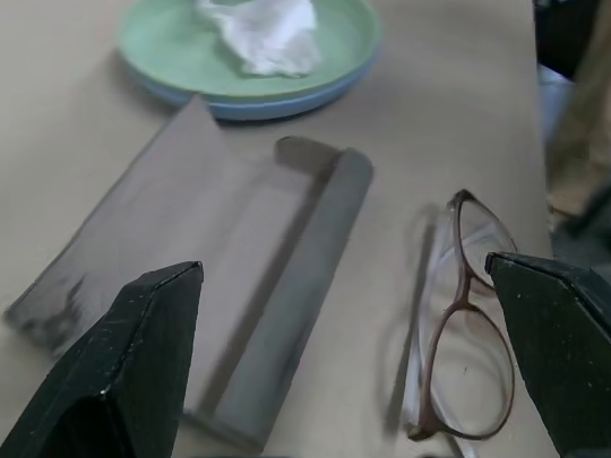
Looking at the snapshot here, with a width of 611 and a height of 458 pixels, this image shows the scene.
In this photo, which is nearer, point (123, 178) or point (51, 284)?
point (51, 284)

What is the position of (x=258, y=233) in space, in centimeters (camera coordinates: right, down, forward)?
(-2.4, 0.2, 22.8)

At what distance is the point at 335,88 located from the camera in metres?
0.28

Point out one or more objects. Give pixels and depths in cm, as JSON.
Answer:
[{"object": "light blue plate", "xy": [244, 107], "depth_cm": 25.8}]

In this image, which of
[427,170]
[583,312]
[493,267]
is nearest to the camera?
[583,312]

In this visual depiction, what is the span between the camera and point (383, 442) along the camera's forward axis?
173 mm

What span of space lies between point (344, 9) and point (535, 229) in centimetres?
21.8

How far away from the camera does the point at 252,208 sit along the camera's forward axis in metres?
0.24

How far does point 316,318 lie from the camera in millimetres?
184

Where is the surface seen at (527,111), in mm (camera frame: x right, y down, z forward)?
(149, -79, 298)

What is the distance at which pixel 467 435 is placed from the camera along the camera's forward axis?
0.17 m

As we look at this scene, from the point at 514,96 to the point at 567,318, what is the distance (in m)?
0.28

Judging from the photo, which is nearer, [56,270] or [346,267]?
[56,270]

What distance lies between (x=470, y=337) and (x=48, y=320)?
0.545ft

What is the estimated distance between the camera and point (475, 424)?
0.17 meters

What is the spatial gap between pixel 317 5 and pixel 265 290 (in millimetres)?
245

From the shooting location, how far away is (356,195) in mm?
220

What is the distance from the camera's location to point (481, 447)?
0.550 feet
